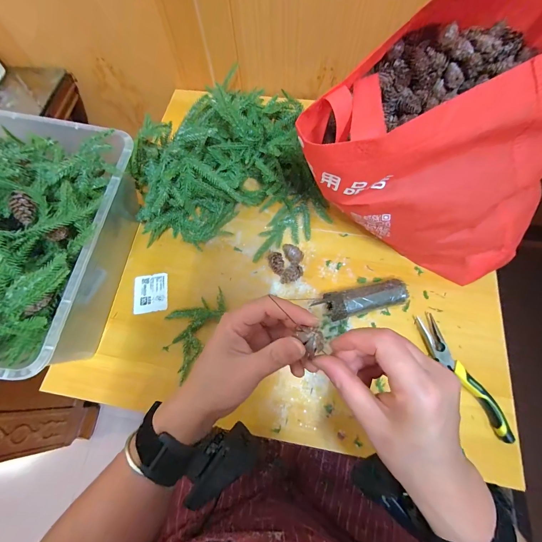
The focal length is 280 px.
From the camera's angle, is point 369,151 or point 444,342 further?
point 444,342

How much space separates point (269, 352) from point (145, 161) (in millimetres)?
321

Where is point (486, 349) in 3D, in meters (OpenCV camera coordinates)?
(0.282, 0.103, 0.370)

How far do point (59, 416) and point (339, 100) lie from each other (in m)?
0.869

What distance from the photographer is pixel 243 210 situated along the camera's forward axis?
0.471m

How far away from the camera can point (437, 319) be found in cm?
39.4

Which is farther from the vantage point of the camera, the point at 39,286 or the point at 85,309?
the point at 85,309

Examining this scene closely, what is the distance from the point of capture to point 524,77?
9.86 inches

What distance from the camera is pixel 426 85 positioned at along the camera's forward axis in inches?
15.37

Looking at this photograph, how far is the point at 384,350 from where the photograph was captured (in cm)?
17.1

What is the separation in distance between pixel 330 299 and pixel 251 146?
0.265 meters

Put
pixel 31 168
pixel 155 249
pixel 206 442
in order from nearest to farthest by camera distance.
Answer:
pixel 206 442 → pixel 31 168 → pixel 155 249

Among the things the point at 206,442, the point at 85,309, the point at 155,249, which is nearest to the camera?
the point at 206,442

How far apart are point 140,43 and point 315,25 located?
338 millimetres

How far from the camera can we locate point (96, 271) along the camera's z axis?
392 mm

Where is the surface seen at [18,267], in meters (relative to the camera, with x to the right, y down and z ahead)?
(-0.243, -0.003, 0.272)

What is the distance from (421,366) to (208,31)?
61.4cm

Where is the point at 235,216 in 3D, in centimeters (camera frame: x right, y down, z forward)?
(-5.8, -8.9, 46.7)

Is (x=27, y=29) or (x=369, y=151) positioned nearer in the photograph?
(x=369, y=151)

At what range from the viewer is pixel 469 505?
17.8 cm

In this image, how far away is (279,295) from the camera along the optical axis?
0.408 metres

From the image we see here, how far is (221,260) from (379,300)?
0.236 m

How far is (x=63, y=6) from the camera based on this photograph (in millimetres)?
526
